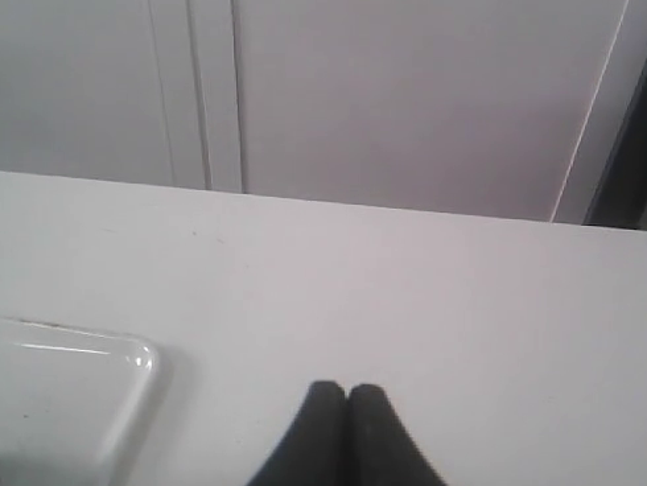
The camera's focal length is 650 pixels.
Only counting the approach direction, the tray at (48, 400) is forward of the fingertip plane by 285mm.
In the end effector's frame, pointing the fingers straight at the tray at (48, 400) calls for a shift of 199mm to the left and 170mm down.
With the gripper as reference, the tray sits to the left.
